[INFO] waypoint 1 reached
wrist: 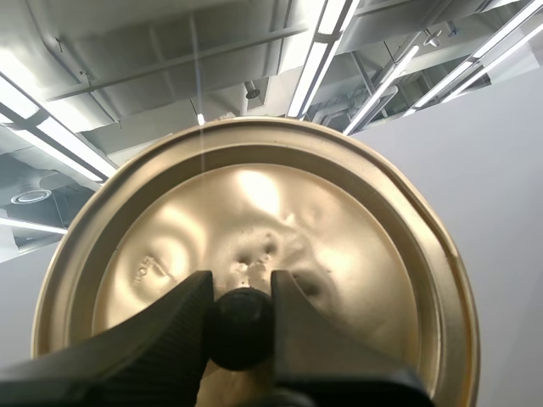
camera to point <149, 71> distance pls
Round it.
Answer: 1.7 m
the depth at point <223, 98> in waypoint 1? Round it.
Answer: 2.5 m
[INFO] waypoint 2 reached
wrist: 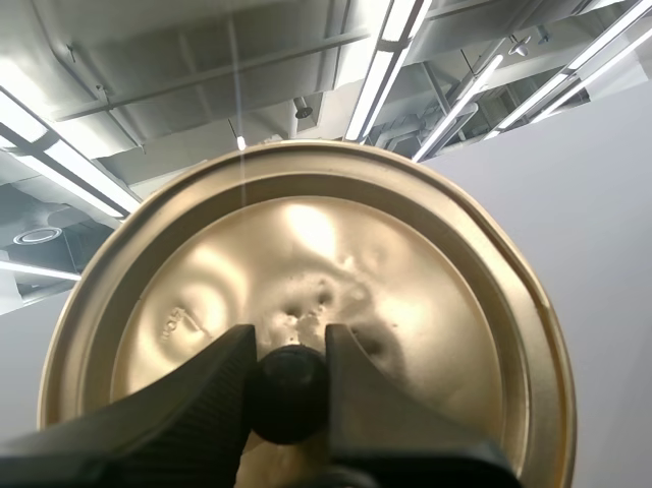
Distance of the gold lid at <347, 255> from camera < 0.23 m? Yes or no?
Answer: Yes
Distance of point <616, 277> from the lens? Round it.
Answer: 0.5 m
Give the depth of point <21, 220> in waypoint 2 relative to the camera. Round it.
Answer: 2.2 m
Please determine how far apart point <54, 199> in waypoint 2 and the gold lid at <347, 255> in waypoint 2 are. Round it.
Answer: 2.7 m
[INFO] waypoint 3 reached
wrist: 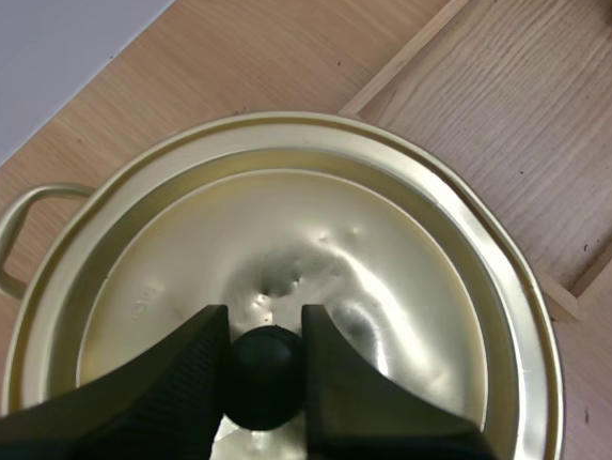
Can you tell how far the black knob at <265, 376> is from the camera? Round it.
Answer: 0.1 m
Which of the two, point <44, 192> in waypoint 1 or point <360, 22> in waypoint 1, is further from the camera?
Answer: Point <44, 192> in waypoint 1
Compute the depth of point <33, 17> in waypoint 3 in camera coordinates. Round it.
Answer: 0.3 m
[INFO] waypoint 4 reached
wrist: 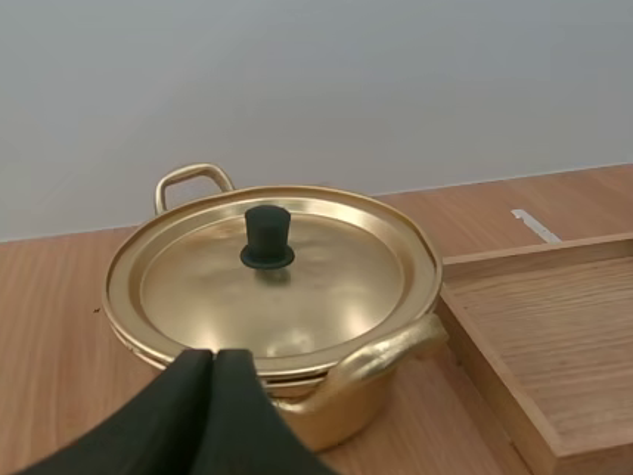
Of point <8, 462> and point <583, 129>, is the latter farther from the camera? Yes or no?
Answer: Yes
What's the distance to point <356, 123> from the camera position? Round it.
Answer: 0.5 m
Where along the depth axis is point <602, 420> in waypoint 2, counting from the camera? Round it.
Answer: 0.5 m
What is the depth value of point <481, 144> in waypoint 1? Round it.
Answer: 0.6 m
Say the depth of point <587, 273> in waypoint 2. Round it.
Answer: 0.5 m
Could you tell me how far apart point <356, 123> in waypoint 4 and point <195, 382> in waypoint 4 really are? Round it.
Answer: 0.4 m
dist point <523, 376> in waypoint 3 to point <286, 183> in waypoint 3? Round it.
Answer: 0.1 m
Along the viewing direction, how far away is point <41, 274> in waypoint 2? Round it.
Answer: 2.5 m
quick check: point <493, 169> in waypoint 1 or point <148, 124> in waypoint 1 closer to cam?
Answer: Point <493, 169> in waypoint 1
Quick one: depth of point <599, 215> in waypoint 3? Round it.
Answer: 0.2 m
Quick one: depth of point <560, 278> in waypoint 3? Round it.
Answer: 0.2 m
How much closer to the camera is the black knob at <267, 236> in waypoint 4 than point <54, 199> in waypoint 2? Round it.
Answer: 2.0 m
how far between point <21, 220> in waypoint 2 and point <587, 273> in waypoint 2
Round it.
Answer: 2.7 m
